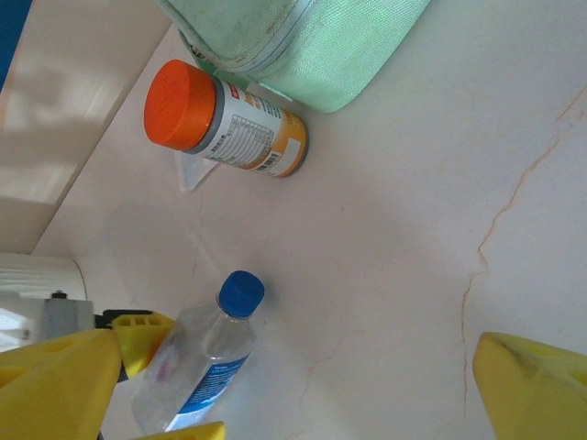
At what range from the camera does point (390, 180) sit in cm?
22.9

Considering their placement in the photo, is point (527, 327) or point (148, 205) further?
point (148, 205)

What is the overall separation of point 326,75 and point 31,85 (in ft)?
1.607

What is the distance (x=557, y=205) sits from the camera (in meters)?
0.169

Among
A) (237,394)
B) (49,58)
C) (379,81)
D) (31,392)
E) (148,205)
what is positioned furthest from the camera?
(49,58)

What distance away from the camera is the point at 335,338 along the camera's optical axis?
0.796 ft

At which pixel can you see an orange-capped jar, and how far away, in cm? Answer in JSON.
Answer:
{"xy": [225, 119], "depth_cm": 21.7}

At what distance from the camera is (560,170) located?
0.170 meters

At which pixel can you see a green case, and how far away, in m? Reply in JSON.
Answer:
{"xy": [312, 46], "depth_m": 0.200}

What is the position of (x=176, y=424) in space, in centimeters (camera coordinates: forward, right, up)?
(28.9, -9.3, -16.6)

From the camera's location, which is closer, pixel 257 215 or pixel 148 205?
pixel 257 215

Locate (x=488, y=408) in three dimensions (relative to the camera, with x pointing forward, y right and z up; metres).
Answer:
(0.089, 0.049, -0.047)

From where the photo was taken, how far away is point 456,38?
0.209m

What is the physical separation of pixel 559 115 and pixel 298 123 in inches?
6.25

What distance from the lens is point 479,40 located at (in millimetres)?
200

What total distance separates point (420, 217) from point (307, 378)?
137 millimetres

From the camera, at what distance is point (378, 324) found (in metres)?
0.223

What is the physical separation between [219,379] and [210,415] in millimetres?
69

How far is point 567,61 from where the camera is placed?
0.566ft
